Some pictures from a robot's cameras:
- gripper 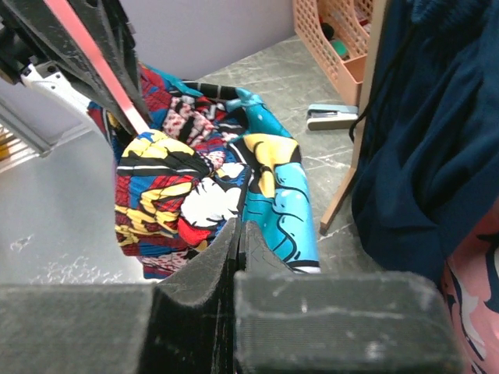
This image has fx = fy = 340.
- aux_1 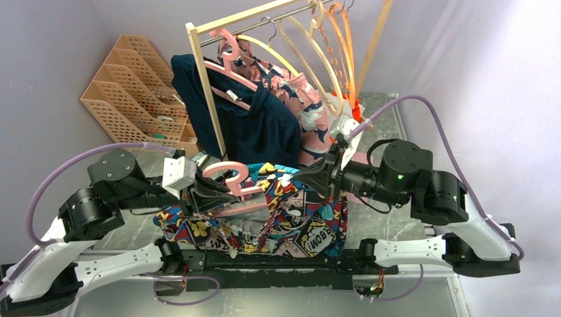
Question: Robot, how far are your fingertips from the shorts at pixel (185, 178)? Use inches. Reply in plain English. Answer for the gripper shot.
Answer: It's 1.6 inches.

